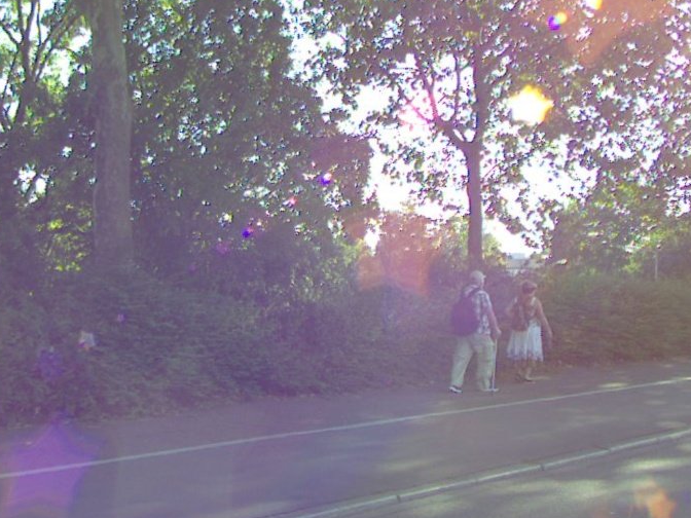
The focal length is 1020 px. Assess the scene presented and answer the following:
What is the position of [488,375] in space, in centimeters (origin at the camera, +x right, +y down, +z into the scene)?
(194, 157, 1490)

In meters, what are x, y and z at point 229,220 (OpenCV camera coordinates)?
(-1.58, -0.50, 13.80)

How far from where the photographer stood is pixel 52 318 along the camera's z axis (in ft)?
34.4

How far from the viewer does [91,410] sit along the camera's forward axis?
33.8ft

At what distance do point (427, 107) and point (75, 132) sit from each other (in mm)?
8817

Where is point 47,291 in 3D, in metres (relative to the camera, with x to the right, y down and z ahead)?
(-3.33, 0.35, 11.09)

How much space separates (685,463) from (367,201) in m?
11.7

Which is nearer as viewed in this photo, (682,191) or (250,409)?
(250,409)

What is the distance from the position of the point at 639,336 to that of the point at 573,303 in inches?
112

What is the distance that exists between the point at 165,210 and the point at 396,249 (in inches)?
234

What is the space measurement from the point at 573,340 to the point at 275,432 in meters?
9.76

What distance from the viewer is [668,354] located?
70.9 feet

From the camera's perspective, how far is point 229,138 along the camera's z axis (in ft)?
42.2

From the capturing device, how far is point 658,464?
31.1ft

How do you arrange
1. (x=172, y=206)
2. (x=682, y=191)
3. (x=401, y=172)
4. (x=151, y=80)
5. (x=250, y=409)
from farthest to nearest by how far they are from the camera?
(x=682, y=191) → (x=401, y=172) → (x=151, y=80) → (x=172, y=206) → (x=250, y=409)

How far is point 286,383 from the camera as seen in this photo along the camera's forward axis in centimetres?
1304

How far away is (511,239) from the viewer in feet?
63.4

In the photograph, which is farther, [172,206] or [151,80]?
[151,80]

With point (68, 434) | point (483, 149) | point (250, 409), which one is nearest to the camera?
point (68, 434)

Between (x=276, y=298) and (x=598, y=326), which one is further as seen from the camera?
(x=598, y=326)

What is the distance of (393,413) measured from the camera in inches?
447

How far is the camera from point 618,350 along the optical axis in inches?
820

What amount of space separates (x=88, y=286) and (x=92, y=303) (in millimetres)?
347
